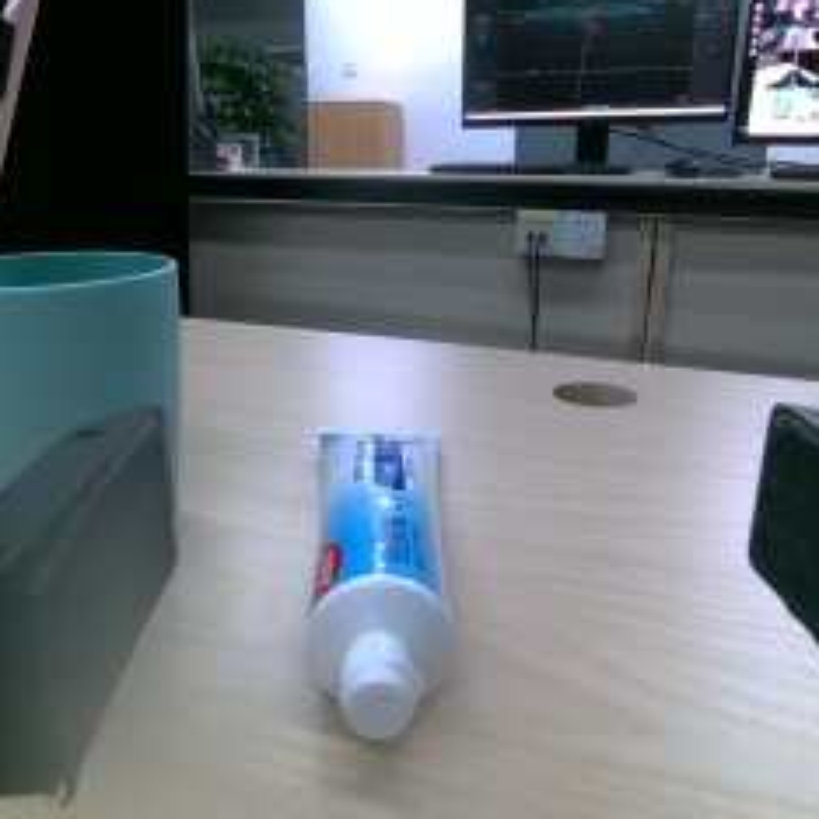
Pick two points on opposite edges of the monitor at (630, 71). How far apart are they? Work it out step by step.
Physical size ≈ 58.5 cm
Opposite edges: (463, 71), (733, 71)
Size in the image = 733 - 463 = 270 px
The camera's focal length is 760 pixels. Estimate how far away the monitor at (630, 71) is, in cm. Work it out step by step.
Depth = focal length × physical size / size in the image = 760 × 58.5 / 270 = 164.7 cm
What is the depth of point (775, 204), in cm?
106.3
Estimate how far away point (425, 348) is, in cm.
55.2
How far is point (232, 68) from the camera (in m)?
2.402
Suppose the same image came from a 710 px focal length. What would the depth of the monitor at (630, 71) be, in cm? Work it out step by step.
Depth = focal length × physical size / size in the image = 710 × 58.5 / 270 = 153.8 cm
